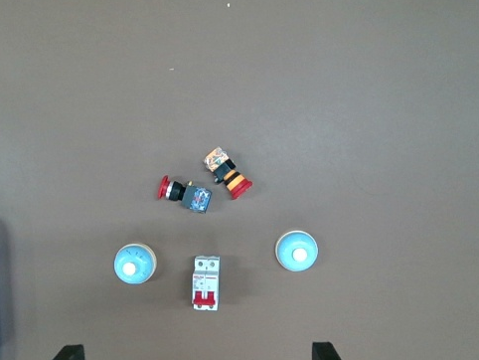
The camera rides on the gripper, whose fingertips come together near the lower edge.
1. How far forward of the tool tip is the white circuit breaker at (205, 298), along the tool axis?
37.2 cm
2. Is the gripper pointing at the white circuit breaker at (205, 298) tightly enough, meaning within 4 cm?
No
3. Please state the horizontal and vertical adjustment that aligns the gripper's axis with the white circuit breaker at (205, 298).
1.2 cm to the left; 10.9 cm down
